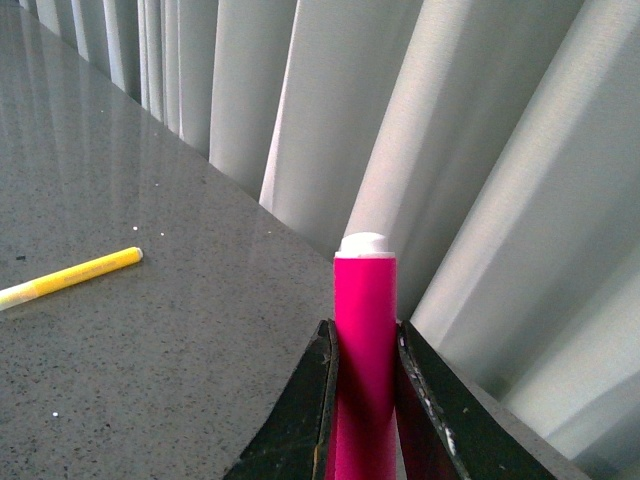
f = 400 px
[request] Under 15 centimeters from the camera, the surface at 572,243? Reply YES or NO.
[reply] NO
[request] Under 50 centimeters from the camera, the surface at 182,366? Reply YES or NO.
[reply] YES
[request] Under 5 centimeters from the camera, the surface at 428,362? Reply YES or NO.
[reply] NO
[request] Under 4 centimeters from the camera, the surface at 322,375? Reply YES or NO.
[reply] NO
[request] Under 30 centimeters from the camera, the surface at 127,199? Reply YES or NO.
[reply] NO
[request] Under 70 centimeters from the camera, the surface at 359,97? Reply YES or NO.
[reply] YES
